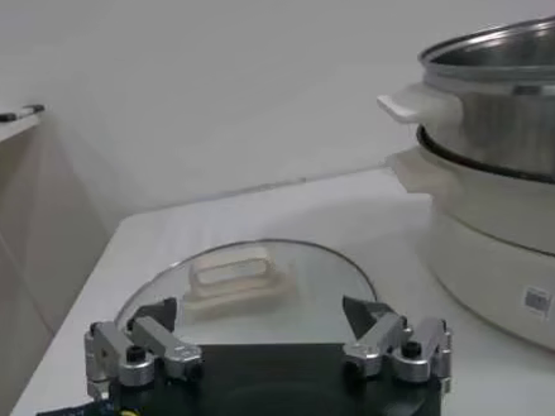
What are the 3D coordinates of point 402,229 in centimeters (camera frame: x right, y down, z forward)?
(15.9, 2.8, 55.0)

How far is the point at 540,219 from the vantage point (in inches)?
11.66

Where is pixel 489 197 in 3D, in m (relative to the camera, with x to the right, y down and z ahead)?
(0.155, -0.007, 0.319)

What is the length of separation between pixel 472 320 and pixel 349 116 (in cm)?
41.8

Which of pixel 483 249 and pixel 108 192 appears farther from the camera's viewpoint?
pixel 108 192

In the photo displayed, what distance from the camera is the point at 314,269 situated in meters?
0.492

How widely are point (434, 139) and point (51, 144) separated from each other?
24.53 inches

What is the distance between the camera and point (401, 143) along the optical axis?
2.436 ft

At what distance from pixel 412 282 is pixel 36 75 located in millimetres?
646

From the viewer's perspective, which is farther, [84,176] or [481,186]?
[84,176]

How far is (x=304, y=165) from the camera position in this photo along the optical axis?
74.2 centimetres

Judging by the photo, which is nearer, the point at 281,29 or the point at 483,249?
the point at 483,249

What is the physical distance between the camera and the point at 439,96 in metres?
0.325

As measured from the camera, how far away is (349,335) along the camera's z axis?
39.0cm

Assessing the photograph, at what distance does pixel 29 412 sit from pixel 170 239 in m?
0.306

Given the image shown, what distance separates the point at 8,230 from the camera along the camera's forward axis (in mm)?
744

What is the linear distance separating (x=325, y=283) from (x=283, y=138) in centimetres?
32.9

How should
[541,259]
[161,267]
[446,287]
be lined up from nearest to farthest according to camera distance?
[541,259] → [446,287] → [161,267]

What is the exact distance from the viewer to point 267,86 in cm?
68.4

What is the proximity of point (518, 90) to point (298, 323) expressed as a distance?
0.883 ft

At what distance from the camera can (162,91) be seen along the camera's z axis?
26.54 inches

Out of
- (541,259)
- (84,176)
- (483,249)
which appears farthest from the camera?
(84,176)

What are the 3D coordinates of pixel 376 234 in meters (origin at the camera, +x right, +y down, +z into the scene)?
(0.125, 0.034, 0.547)
